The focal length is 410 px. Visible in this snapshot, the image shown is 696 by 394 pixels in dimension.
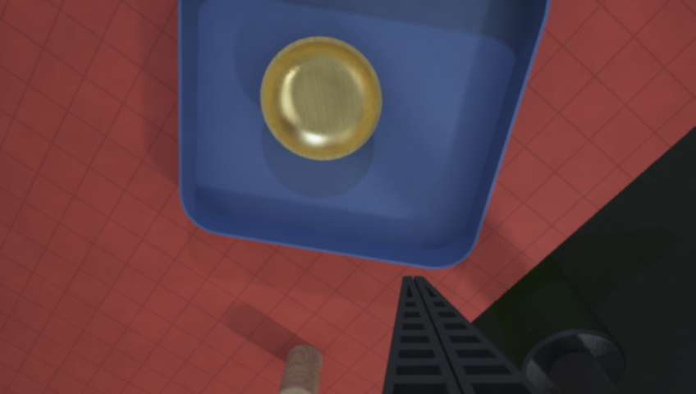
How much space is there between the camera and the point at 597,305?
0.640 meters

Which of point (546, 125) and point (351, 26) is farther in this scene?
point (546, 125)

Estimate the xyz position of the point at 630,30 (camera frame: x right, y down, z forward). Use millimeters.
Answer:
(192, -113, 279)

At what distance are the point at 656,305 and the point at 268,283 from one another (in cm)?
53.4

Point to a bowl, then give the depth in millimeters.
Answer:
(321, 98), 301 millimeters

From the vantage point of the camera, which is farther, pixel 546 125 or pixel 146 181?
pixel 146 181

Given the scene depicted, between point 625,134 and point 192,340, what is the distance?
0.417m

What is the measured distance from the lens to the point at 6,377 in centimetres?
43.7

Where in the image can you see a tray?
(413,148)

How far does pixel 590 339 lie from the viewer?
0.354 m

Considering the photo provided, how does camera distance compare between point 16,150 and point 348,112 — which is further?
point 16,150

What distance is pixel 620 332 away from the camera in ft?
1.911

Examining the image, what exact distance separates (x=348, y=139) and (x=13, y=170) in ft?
0.930

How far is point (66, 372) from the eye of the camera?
1.408 feet

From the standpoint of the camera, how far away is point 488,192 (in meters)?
0.298

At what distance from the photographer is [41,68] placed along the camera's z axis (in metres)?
0.310

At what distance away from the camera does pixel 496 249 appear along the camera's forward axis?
0.348 m

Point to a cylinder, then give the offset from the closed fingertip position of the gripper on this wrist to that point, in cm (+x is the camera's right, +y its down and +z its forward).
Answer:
[301,371], offset (-6.5, 12.3, 21.2)

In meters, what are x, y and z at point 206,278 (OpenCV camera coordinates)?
(-0.129, 0.074, 0.375)

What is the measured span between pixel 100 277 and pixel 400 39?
1.106 ft
